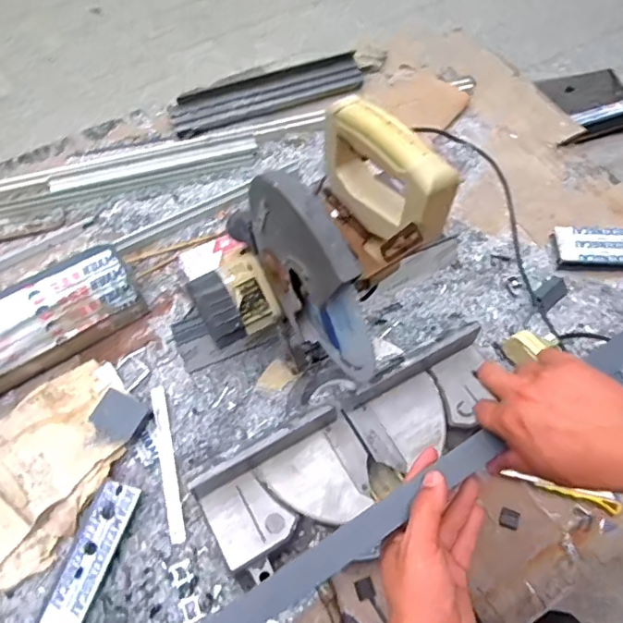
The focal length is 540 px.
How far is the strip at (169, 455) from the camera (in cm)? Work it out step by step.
Endpoints: (155, 387), (179, 544)
True size ≈ 24.4 cm
Apparent size = sqrt((179 - 155)^2 + (544 - 387)^2) = 159 px
Depth = focal length * true size / apparent size = 540 * 24.4 / 159 = 82.9 cm
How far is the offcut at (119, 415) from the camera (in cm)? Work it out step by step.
Endpoints: (132, 395), (101, 439)
True size ≈ 8.6 cm
Apparent size = sqrt((132 - 101)^2 + (439 - 395)^2) = 54 px
Depth = focal length * true size / apparent size = 540 * 8.6 / 54 = 86.0 cm
